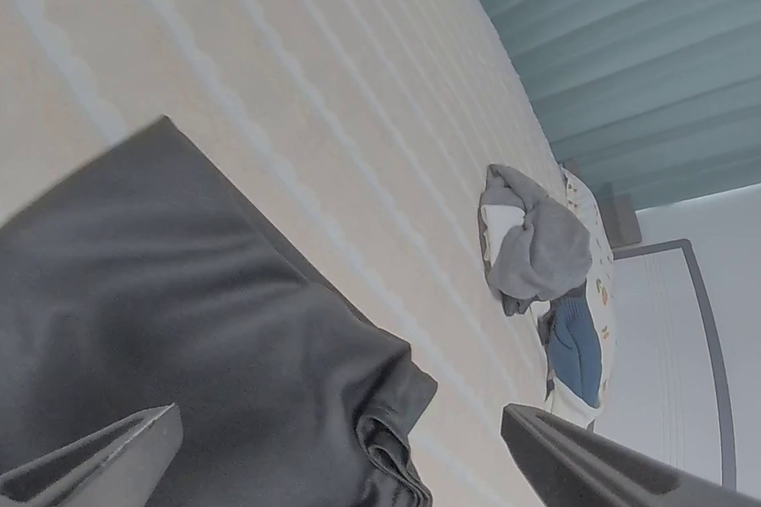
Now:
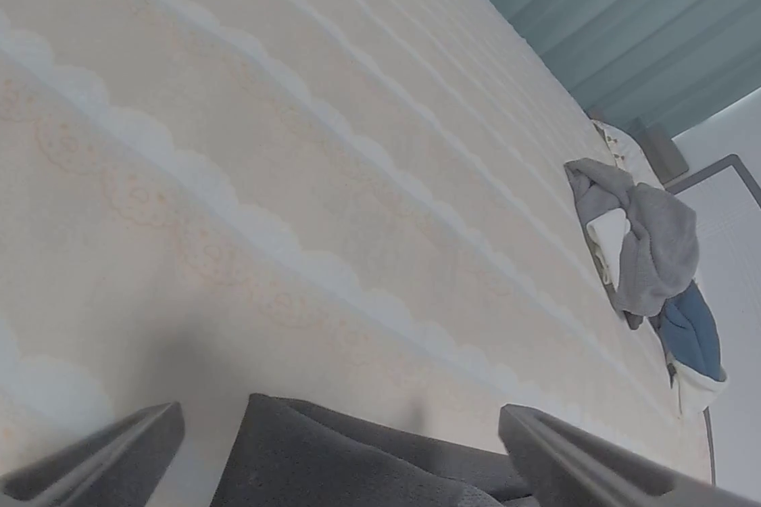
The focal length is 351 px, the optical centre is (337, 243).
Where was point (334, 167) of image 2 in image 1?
[258, 57]
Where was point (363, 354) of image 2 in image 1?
[229, 142]
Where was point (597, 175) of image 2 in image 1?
[512, 180]
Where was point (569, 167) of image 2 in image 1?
[491, 168]
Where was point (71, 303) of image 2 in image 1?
[100, 50]
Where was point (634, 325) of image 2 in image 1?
[509, 311]
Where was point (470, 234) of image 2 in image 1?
[344, 138]
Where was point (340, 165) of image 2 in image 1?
[262, 58]
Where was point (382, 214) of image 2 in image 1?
[278, 92]
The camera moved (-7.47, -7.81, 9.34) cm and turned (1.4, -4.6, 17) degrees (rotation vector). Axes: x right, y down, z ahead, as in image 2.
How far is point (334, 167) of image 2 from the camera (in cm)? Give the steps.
Same point in image 1: (258, 57)
Lens distortion: too large to triangulate
Depth ≈ 15.4 cm
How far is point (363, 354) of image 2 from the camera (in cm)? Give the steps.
Same point in image 1: (229, 142)
Lens distortion: small
Corrected for the turn = (229, 142) rotated by (-1.4, 4.6, -17) degrees = (237, 184)
Shift in y = 184 - 354 = -170 px
Pixels from centre = 184 - 243 = -59 px
Depth = (focal length · move down - pixels from centre · move ahead) / shift = (351 · (-7.81) - (-59) · 9.34) / (-170) = (-2741.31 - (-551.06)) / (-170) = -2190.25 / (-170) = 12.9 cm
